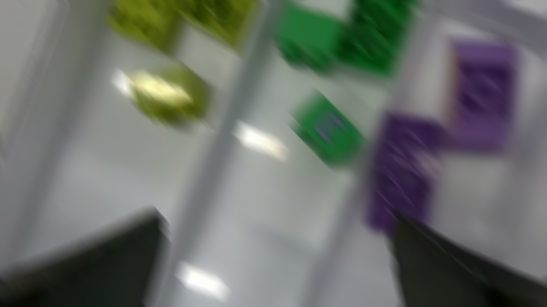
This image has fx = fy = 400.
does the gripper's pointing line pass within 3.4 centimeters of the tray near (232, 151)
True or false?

False

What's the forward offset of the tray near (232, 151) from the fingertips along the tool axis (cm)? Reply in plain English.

The along-axis distance from the fingertips to the tray near (232, 151) works out to 8.2 centimeters.

